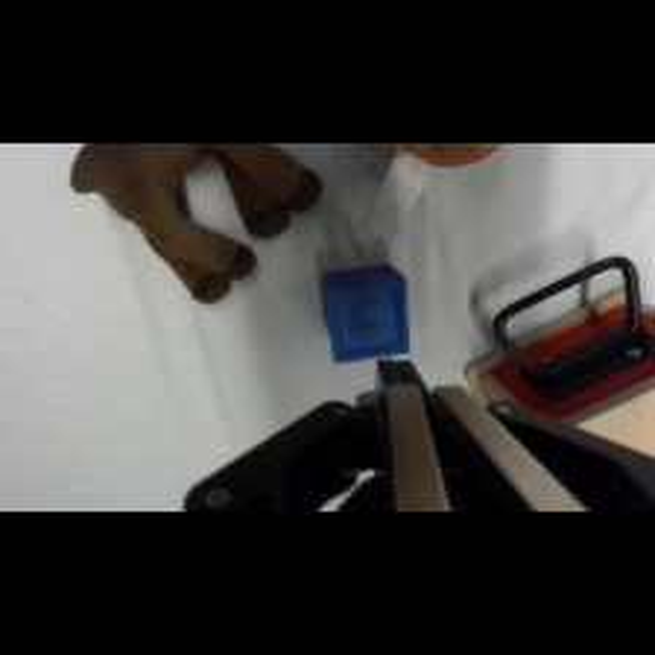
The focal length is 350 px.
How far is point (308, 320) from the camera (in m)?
0.297
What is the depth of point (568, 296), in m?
0.304
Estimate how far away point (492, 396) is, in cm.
29.9
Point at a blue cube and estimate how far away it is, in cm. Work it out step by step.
Position in the image: (364, 314)
Edges: (327, 318), (405, 307)
Size in pixels = sqrt((405 - 327)^2 + (318 - 307)^2) = 79 px
Real size: about 5.5 cm
Depth = focal length * real size / size in pixels = 350 * 5.5 / 79 = 24.4 cm
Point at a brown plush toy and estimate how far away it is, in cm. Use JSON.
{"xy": [159, 203], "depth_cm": 22.0}
